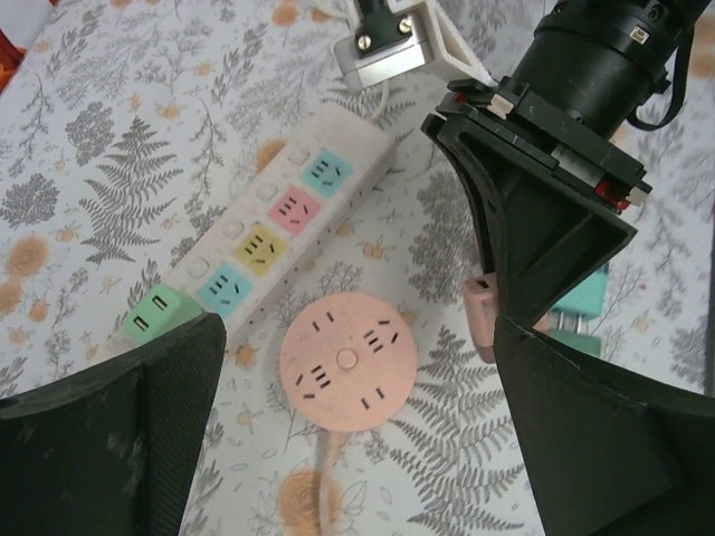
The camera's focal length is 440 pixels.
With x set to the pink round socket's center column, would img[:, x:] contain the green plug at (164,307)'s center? no
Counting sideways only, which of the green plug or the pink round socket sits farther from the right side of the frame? the green plug
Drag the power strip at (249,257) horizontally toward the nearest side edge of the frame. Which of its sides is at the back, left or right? right
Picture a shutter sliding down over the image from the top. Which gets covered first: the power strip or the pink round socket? the power strip
